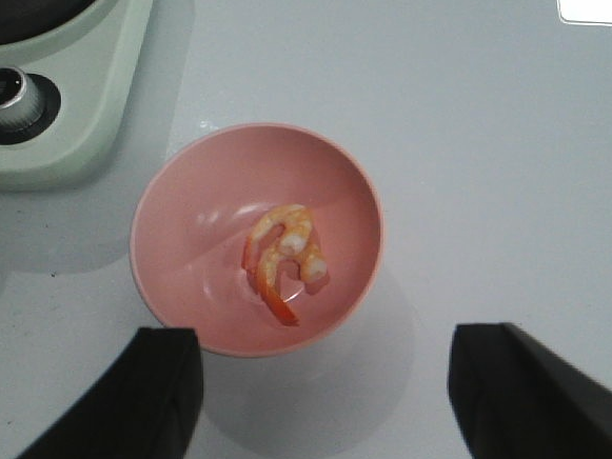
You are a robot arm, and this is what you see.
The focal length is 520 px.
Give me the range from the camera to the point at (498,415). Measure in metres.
0.085 metres from the camera.

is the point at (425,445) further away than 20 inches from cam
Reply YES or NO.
NO

